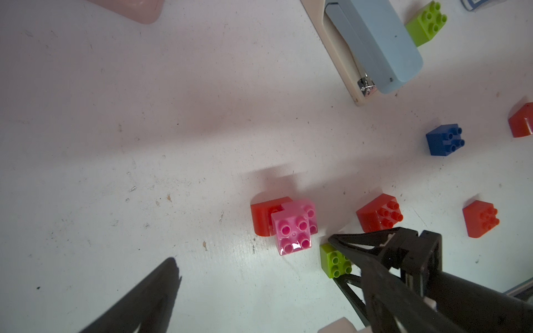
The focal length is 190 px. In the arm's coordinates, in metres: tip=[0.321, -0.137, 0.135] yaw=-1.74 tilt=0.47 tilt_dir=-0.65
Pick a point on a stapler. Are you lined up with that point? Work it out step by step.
Stapler: at (369, 44)
Going straight down, the gripper lands at: (242, 205)
Gap right in the image ≈ 0.115 m
Gap up in the image ≈ 0.151 m
Image right, in the arm's axes = (cos(yaw), sin(yaw)) = (cos(-1.74), sin(-1.74)) = (-0.168, -0.986)
Image up, in the arm's axes = (-sin(yaw), cos(yaw)) = (0.986, -0.168)
Move = gap right · image right + gap up · image up = 0.115 · (-0.168, -0.986) + 0.151 · (0.986, -0.168) = (0.130, -0.139) m
New position = tip + move = (0.321, -0.137) + (0.130, -0.139) = (0.451, -0.276) m
Distance to move = √(0.130² + (-0.139)²) = 0.190 m
Lined up (within 0.02 m)? 0.190 ≥ 0.02, so no
